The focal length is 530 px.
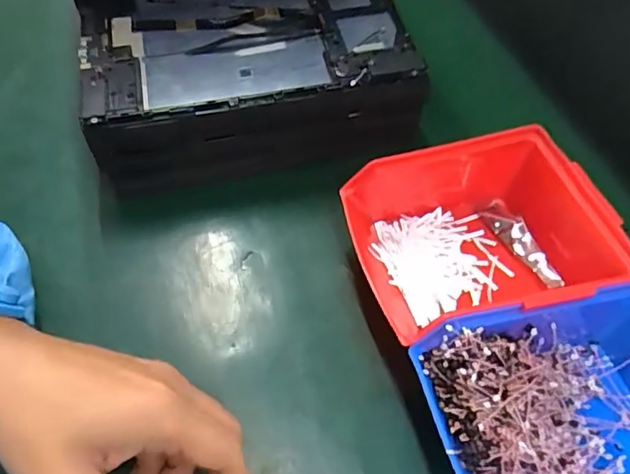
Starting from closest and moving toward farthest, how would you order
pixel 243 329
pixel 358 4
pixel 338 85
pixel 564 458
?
pixel 564 458
pixel 243 329
pixel 338 85
pixel 358 4

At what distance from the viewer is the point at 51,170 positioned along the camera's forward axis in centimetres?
42.1

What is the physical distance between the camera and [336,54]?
39.4 centimetres

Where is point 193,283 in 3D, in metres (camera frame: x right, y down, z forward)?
(-0.086, 0.032, 0.362)

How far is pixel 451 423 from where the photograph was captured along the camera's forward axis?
28.2 centimetres

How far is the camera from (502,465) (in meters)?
0.282

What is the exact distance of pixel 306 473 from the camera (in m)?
0.307

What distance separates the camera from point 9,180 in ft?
1.350

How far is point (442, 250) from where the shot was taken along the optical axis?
0.379 m

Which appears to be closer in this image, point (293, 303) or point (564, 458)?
point (564, 458)

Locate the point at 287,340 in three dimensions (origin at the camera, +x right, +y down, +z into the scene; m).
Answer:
(-0.019, 0.068, 0.347)

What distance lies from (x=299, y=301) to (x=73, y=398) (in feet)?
0.576

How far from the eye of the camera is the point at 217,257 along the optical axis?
1.232 feet

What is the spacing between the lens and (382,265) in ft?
1.171

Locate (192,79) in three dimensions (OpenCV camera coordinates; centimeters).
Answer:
(-8.9, -11.2, 37.9)

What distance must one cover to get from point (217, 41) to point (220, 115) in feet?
0.225

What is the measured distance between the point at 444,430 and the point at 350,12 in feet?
1.016

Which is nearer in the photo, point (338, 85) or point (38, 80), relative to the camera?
point (338, 85)

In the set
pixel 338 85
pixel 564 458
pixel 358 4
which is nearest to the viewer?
pixel 564 458

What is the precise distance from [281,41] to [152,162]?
0.429 ft

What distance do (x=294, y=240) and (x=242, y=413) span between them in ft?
0.428

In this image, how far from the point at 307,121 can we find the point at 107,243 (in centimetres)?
17.4
